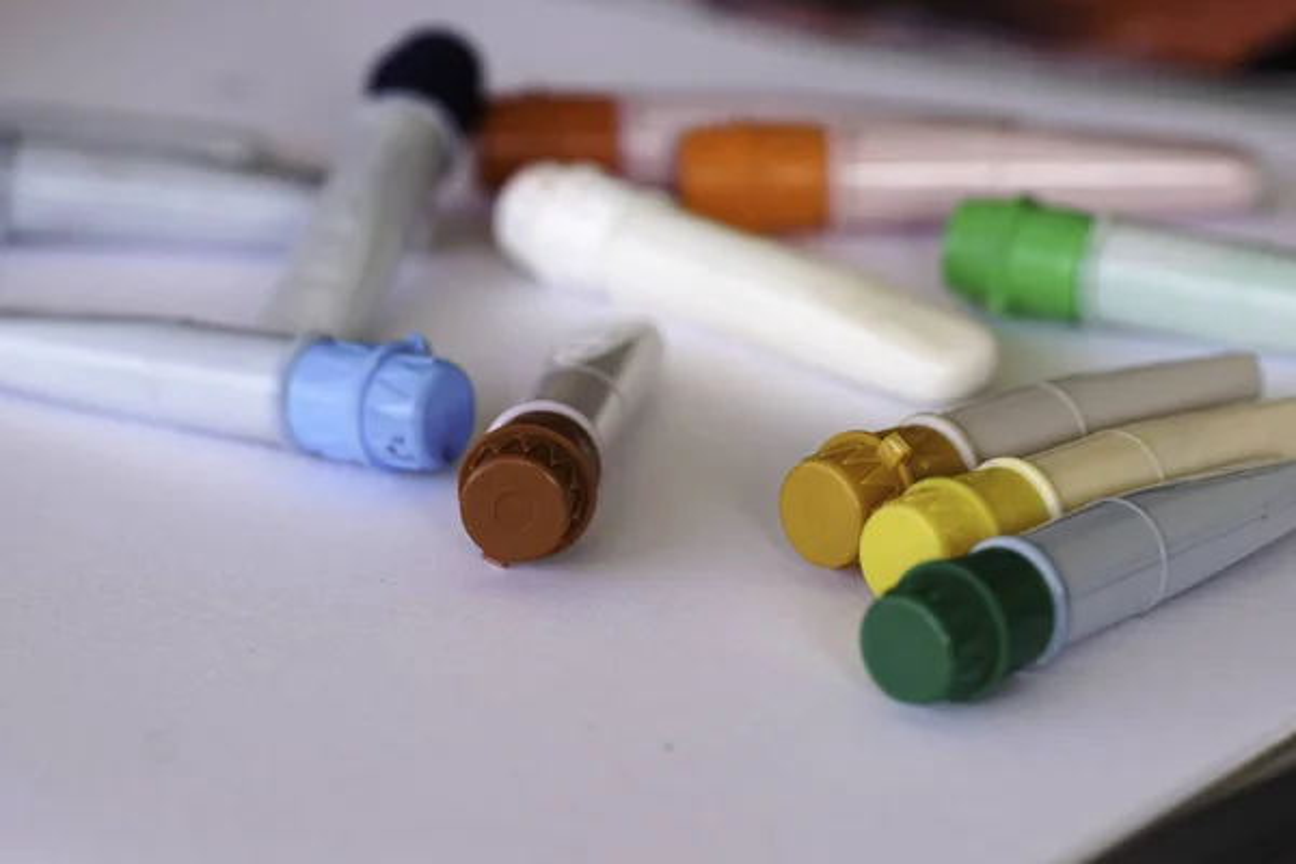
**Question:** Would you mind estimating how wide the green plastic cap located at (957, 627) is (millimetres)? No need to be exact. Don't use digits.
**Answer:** Fifteen millimetres

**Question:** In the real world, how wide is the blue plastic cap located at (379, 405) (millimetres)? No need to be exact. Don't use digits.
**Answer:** Fifteen millimetres

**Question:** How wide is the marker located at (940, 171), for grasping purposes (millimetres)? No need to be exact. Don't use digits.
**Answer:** Fifteen millimetres

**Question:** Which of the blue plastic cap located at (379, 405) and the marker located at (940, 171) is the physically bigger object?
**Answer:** The marker

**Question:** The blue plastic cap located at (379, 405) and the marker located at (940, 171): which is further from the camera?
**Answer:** The marker

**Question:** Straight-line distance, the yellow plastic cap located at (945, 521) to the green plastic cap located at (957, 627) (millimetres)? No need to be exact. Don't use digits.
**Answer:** Twenty millimetres

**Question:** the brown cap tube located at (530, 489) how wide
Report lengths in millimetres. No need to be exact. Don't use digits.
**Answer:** Sixteen millimetres

